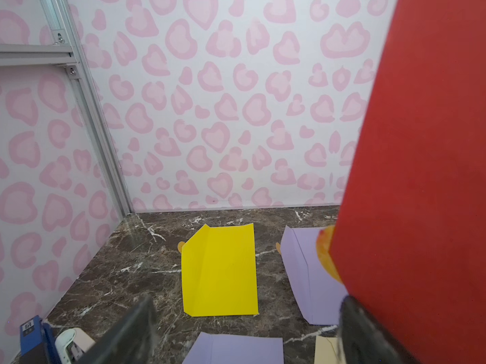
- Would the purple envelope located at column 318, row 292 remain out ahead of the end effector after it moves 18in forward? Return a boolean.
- False
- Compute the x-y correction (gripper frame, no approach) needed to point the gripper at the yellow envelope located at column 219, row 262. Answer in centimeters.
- 5.3cm to the left, 26.8cm down
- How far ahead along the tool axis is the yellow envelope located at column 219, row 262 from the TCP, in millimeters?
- 285mm
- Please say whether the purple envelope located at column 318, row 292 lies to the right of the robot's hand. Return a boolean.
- True
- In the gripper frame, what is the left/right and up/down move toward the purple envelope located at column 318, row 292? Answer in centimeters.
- 12.9cm to the right, 25.8cm down
